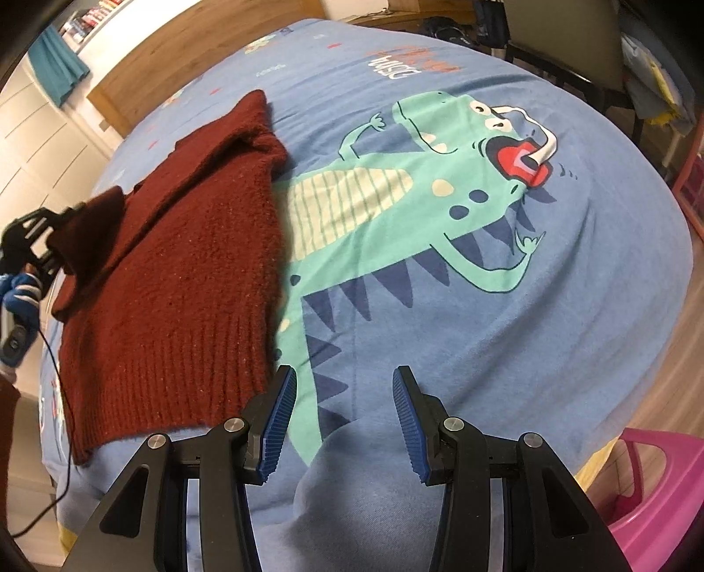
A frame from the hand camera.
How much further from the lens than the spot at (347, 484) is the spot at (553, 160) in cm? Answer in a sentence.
Relative to the spot at (347, 484), the spot at (553, 160) is further back by 3 cm.
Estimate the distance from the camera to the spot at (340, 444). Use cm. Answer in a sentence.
The depth of the spot at (340, 444) is 13 cm.
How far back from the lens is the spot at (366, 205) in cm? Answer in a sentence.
The spot at (366, 205) has a depth from the camera of 18 cm.
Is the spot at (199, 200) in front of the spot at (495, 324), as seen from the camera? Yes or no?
no
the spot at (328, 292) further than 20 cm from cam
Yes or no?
no
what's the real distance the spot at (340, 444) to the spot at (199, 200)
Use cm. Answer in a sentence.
As the crow flies, the spot at (340, 444) to the spot at (199, 200) is 25 cm.
